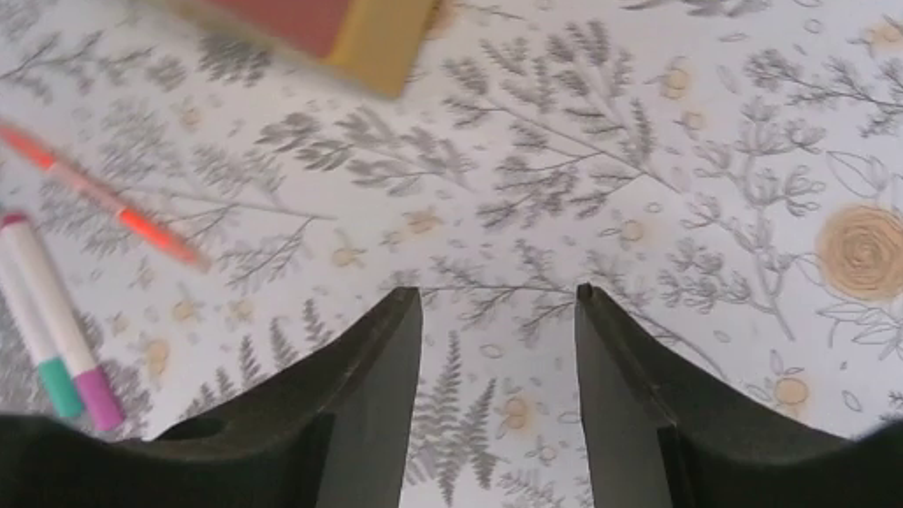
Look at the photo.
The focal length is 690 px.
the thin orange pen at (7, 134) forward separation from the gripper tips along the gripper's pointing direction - 18.4 cm.
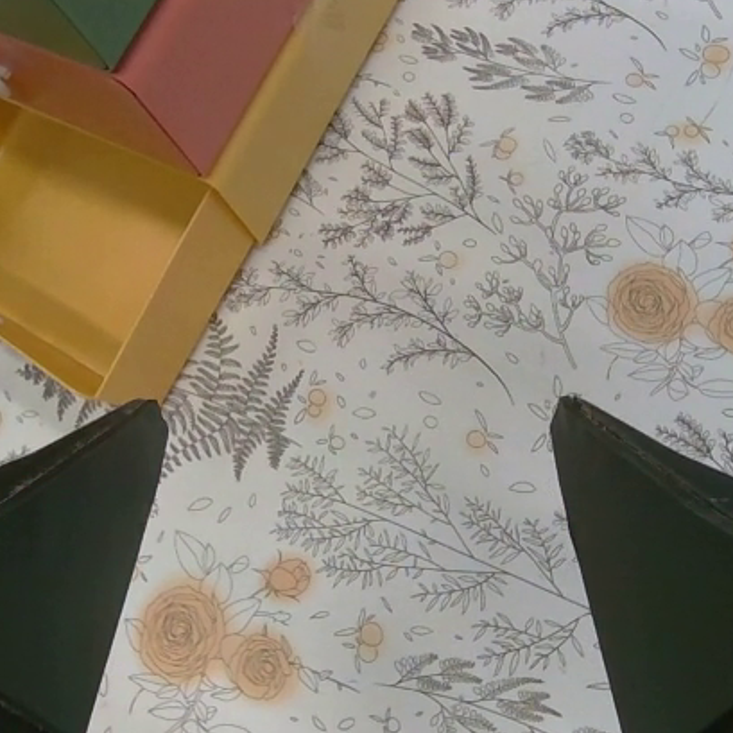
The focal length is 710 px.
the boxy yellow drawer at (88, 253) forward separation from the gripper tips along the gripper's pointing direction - 19.8 cm.
